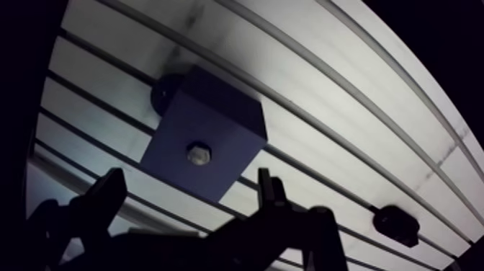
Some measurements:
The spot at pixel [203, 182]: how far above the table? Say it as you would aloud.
Seven centimetres.
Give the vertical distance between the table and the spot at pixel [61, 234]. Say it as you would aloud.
Seventeen centimetres.
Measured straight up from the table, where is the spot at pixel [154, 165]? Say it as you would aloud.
Seven centimetres.
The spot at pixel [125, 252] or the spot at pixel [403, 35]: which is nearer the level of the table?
The spot at pixel [403, 35].
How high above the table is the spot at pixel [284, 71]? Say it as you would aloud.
Zero centimetres.
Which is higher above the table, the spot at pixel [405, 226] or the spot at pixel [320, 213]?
The spot at pixel [320, 213].
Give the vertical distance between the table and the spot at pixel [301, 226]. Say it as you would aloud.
Sixteen centimetres.
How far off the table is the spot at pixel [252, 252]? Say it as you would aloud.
Eighteen centimetres.
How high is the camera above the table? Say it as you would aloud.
Twenty-four centimetres.
